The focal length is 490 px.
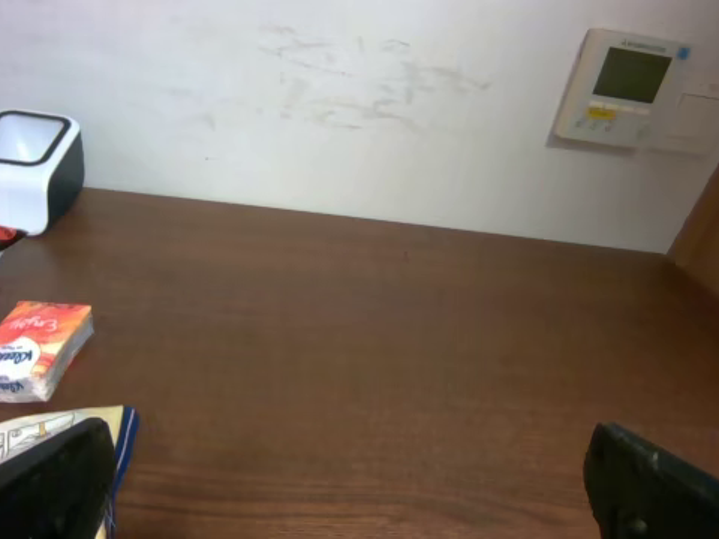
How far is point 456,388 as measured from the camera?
38.0 centimetres

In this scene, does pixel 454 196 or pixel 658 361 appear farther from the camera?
pixel 454 196

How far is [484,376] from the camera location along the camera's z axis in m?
0.400

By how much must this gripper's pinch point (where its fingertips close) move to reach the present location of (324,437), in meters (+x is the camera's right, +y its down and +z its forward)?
(-0.020, 0.074, 0.218)

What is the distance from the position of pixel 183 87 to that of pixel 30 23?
0.161 meters

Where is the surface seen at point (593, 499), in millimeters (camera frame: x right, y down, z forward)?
(45, 44, 94)

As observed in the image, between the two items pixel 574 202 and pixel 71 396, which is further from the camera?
pixel 574 202

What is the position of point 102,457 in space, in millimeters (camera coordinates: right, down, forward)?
(-48, 35, 90)

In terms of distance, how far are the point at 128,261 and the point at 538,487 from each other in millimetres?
392

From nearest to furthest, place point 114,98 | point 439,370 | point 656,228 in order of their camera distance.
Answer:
point 439,370, point 114,98, point 656,228

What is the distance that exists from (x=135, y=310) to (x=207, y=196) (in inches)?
9.86

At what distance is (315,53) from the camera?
0.544 m

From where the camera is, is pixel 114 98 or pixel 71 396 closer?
pixel 71 396

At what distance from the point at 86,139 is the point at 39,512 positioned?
23.15 inches

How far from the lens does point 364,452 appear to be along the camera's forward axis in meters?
0.309

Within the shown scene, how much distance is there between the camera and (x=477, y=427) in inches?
13.65

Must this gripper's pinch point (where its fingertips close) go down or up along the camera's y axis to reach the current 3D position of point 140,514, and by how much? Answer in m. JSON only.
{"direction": "down", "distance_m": 0.092}

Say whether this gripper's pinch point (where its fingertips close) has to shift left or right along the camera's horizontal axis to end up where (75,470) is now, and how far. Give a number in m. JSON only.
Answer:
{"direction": "left", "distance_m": 0.046}

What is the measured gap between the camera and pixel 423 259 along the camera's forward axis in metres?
0.570

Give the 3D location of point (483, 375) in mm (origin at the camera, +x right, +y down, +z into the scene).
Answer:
(101, 87, 402)

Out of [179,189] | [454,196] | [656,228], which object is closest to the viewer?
[179,189]

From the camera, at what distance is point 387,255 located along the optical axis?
0.565m

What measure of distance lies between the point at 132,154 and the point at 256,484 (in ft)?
1.473

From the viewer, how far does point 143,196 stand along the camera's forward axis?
58.5 centimetres

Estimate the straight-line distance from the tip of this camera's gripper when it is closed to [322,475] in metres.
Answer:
0.214

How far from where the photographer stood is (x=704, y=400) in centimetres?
42.6

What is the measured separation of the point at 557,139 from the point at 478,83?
0.443 feet
